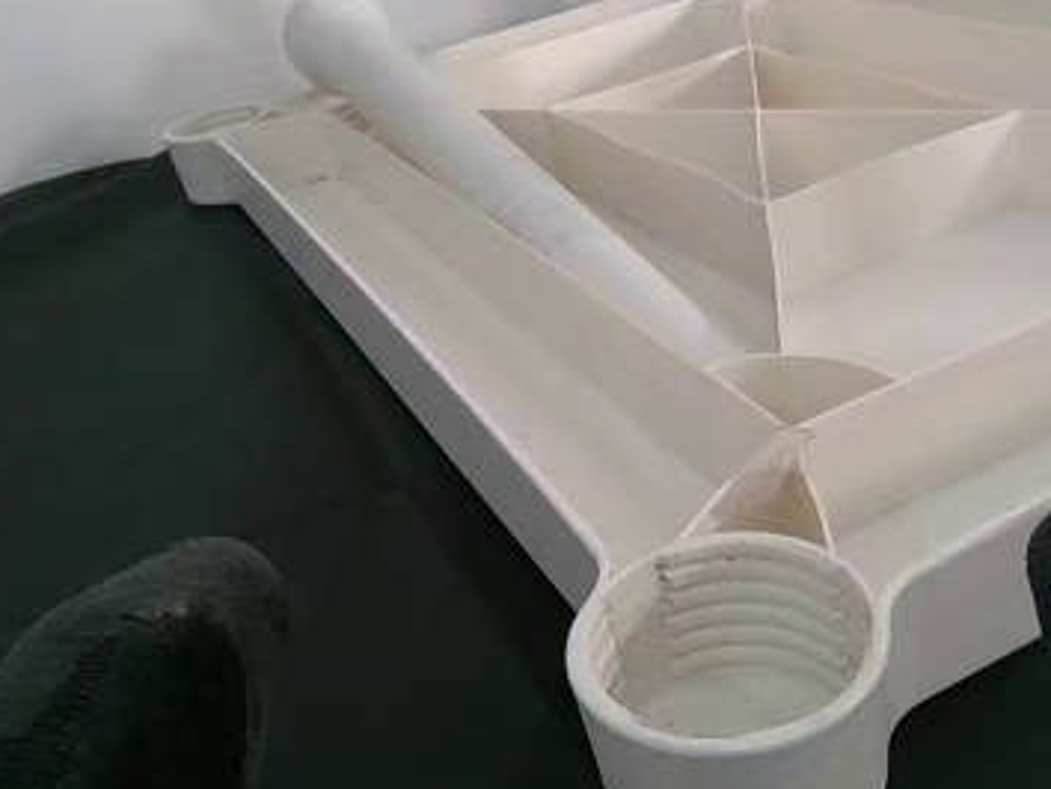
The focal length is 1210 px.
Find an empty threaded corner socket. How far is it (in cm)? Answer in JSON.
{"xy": [734, 689], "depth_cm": 21.1}
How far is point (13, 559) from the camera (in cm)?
34.1
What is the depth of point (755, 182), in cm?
41.4
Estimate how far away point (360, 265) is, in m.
0.427
